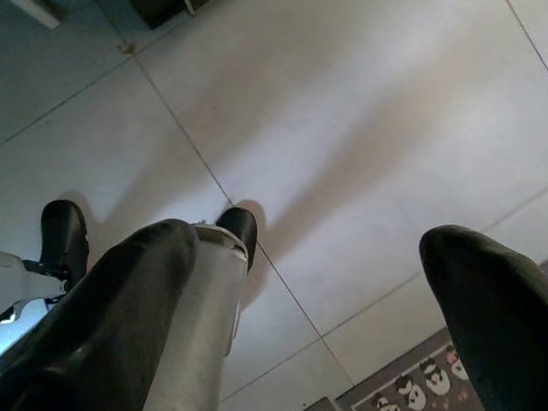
[request] The printed rug at 412,395 to the spot at pixel 398,205, how far?
[reply] 32.5 cm
[request] Depth reading at the printed rug at 412,395?
[reply] 62.1 cm
[request] Give me the range from the camera to the spot at pixel 441,389.
[reply] 61.5 cm
[request] what is distance of the spot at pixel 218,161 to the camera
[reply] 60.1 cm
[request] distance from camera to the spot at pixel 398,205?
[reply] 61.4 cm
[request] Is the gap between the camera and the spot at pixel 399,32 smaller than 26 cm?
[reply] no
